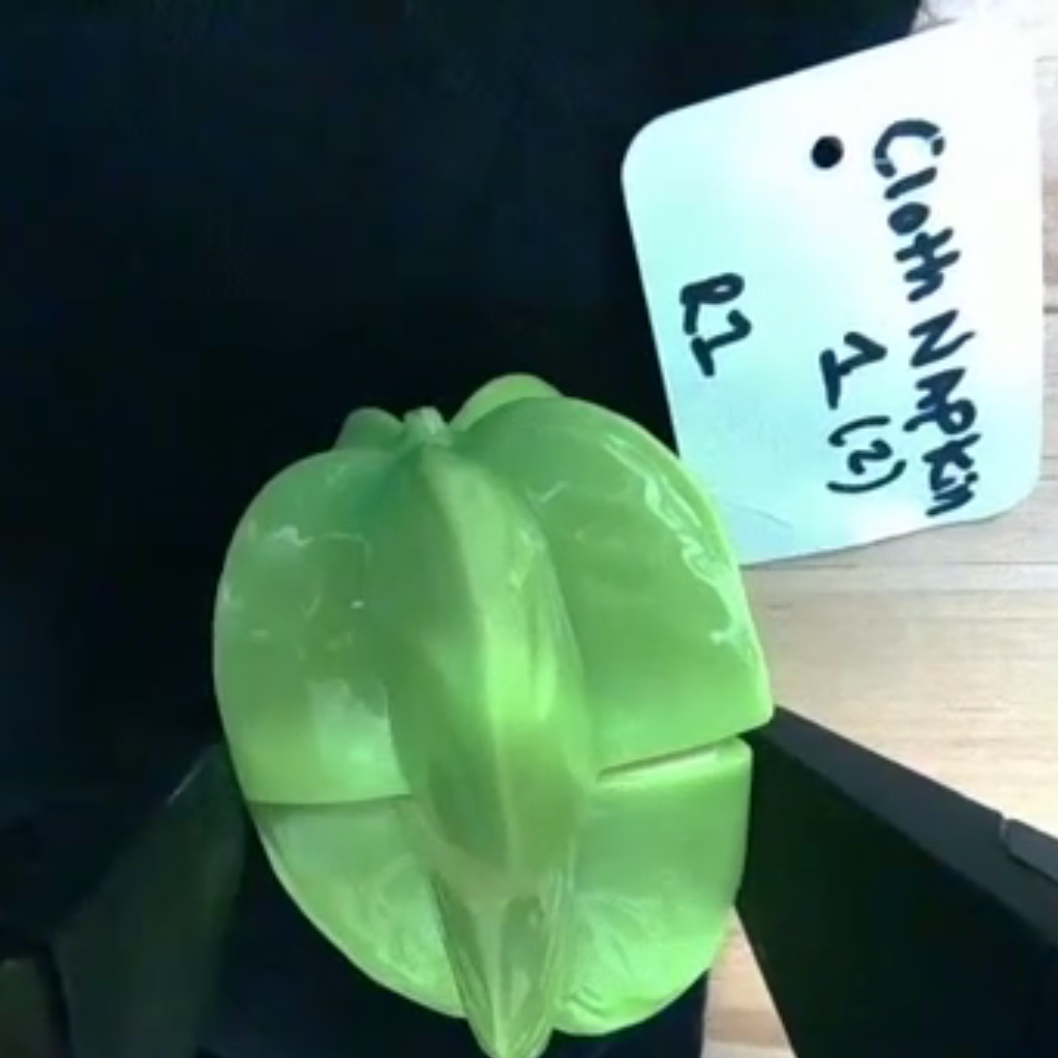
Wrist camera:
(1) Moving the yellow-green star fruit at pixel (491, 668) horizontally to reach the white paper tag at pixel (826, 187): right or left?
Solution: right
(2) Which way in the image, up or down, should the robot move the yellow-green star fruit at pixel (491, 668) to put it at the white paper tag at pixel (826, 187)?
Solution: up
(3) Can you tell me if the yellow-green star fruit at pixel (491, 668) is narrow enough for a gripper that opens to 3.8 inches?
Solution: yes
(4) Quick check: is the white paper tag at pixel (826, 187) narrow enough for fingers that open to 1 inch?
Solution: no
